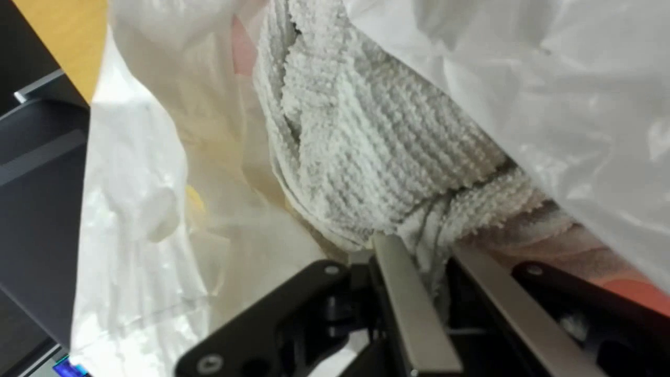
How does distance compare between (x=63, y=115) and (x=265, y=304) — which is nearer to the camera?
(x=265, y=304)

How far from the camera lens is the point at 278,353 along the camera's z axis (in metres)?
0.08

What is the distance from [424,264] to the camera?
0.435ft

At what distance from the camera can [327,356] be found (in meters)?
0.12

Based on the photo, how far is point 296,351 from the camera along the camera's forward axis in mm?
100

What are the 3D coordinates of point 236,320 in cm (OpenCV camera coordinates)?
(-2.4, 3.1, 9.2)

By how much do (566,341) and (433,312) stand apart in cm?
2.7

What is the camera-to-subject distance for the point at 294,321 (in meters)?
0.10

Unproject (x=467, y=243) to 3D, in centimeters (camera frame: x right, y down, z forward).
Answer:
(4.4, 1.8, 12.9)

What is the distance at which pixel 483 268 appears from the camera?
0.12 metres

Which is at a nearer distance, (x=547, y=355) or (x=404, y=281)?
(x=547, y=355)

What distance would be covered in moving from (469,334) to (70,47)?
0.56 meters

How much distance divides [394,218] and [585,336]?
0.06 meters

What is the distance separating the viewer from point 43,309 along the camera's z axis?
689 millimetres

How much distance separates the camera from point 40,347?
2513 millimetres

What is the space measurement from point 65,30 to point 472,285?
53.4 cm

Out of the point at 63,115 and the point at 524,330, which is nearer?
the point at 524,330
